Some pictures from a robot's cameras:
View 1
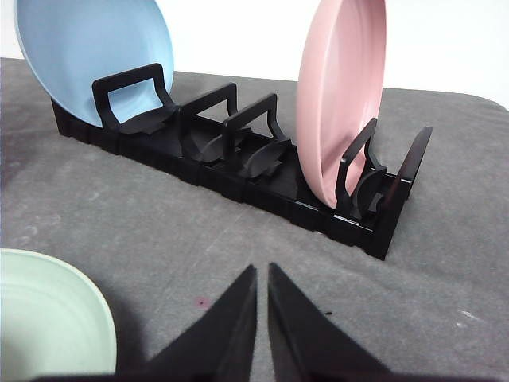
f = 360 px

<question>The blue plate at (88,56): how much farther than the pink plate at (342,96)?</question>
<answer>2.4 in</answer>
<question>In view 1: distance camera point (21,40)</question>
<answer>13.5 in</answer>
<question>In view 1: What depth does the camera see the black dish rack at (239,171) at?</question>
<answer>13.9 in</answer>
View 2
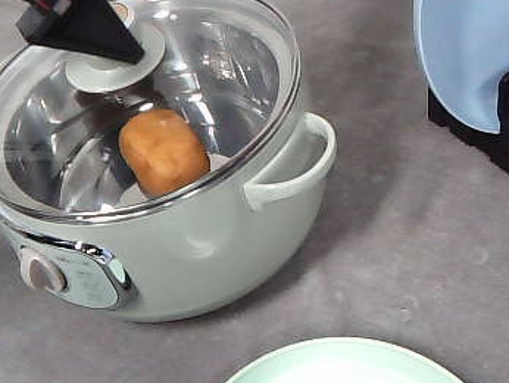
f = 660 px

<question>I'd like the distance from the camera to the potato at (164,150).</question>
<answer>18.9 in</answer>
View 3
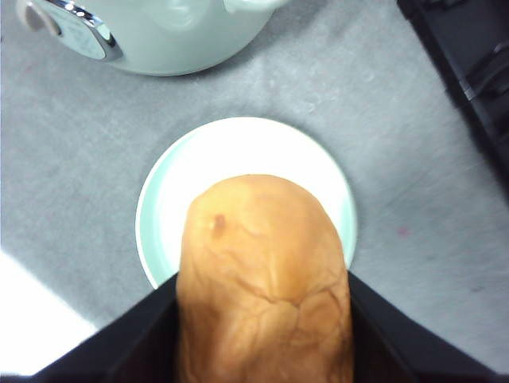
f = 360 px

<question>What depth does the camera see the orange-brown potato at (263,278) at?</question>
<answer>3.4 in</answer>
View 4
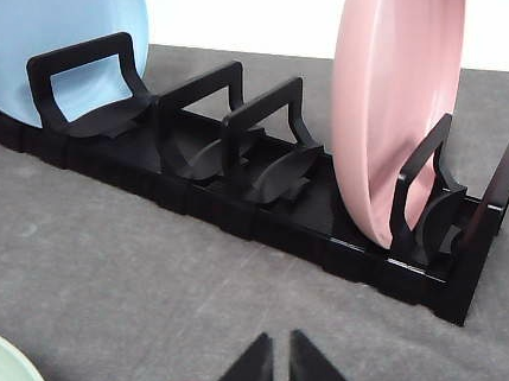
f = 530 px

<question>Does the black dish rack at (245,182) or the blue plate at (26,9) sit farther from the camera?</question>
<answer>the blue plate</answer>
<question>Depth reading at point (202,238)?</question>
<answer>13.9 in</answer>
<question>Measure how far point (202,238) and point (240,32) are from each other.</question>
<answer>16.5 in</answer>
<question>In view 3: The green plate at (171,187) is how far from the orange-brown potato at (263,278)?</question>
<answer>10.7 in</answer>
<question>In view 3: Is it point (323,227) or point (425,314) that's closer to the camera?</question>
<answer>point (323,227)</answer>
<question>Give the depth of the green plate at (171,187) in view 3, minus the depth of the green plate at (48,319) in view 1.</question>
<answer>4.7 in</answer>
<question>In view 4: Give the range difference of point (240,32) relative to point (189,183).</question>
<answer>13.2 in</answer>
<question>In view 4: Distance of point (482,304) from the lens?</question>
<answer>12.2 in</answer>
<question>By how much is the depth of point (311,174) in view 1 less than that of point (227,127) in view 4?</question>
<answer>2.6 in</answer>
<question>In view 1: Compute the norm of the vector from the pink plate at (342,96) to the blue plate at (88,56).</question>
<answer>11.6 in</answer>
